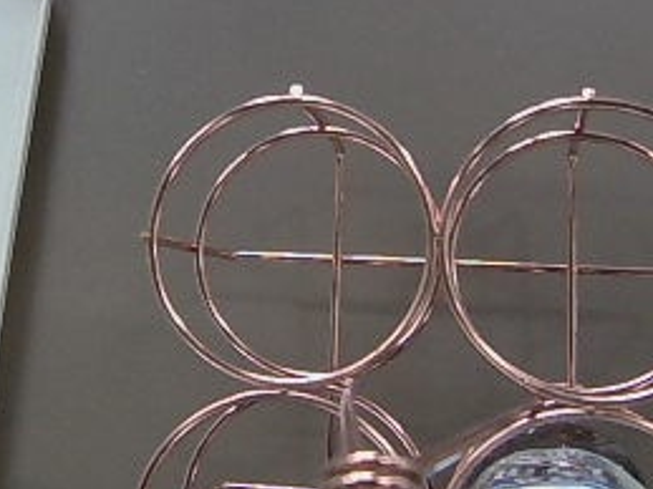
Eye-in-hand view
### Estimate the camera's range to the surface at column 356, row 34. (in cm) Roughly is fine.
51 cm

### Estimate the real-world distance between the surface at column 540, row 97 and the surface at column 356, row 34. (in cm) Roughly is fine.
8 cm

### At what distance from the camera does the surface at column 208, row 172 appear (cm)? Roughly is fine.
51 cm

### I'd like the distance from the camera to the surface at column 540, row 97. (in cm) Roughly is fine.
50 cm

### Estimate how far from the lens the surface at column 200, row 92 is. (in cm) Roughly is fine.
52 cm

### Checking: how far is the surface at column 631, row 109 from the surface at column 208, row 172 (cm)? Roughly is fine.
18 cm

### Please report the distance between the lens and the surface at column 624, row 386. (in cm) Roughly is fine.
47 cm

